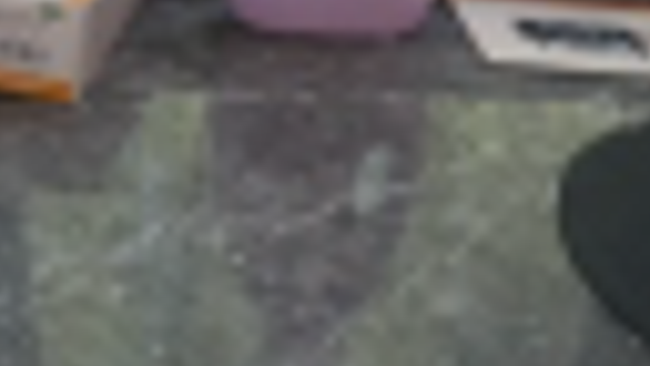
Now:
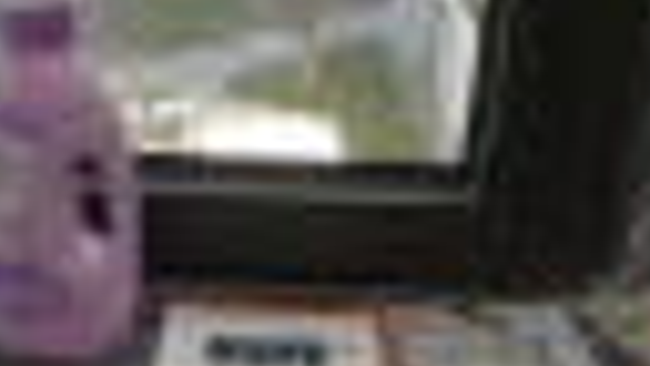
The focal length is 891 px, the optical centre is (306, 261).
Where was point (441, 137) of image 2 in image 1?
out of view
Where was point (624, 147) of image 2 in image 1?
out of view
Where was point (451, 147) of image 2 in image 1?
out of view
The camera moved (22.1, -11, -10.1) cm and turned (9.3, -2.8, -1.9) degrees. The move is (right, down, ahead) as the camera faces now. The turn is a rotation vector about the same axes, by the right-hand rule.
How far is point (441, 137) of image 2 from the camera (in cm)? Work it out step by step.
Match in image 1: out of view, so can't triangulate
Depth by eye ≈ 71.8 cm
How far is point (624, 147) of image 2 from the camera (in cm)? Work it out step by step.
Match in image 1: out of view, so can't triangulate
Depth by eye ≈ 66.1 cm
